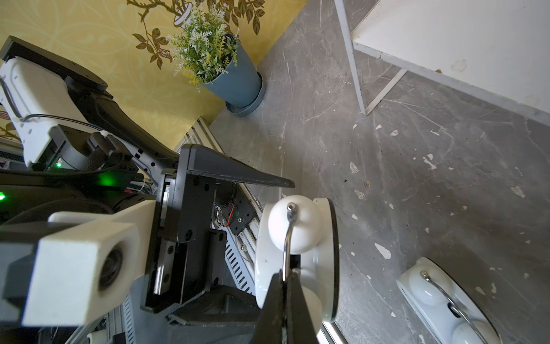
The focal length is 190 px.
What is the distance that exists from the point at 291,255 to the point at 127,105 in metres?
0.63

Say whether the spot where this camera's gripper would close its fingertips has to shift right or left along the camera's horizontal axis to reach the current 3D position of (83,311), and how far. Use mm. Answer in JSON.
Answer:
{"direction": "left", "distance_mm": 66}

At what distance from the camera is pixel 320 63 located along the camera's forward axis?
0.47m

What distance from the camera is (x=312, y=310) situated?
0.09m

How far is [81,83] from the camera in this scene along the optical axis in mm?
216

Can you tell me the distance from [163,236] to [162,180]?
1.38 inches

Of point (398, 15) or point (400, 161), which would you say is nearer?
point (398, 15)

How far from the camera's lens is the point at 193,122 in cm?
66.5

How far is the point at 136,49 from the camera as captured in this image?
474 millimetres

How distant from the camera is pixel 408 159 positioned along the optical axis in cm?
32.1

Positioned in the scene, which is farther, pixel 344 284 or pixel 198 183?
pixel 344 284

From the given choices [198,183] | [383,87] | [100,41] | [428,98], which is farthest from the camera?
[100,41]

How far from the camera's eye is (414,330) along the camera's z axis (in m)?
0.26

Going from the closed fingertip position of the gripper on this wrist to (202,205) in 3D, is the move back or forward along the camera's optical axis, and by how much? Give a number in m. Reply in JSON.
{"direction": "forward", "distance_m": 0.053}

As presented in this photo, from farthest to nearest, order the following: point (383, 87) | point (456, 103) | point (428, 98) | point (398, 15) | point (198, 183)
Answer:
point (383, 87), point (428, 98), point (456, 103), point (398, 15), point (198, 183)

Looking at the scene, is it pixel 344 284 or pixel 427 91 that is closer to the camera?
pixel 344 284

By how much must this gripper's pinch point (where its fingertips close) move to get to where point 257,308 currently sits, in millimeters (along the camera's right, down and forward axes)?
(-18, 47, 54)

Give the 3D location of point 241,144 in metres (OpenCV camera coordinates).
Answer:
(-0.106, -0.073, 0.520)

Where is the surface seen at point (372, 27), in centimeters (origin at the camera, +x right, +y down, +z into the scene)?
(11.2, -16.6, 23.6)

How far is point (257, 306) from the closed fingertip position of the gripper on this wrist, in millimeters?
73

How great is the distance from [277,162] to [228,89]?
0.22 m

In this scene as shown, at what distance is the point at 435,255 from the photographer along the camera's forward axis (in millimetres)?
270

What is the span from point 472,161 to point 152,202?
1.303 ft

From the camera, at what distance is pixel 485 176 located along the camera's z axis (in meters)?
0.27

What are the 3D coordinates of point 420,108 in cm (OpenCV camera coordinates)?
(24.3, -10.4, 33.6)

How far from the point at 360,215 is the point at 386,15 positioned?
26.2 cm

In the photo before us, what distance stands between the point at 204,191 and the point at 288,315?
10.6 cm
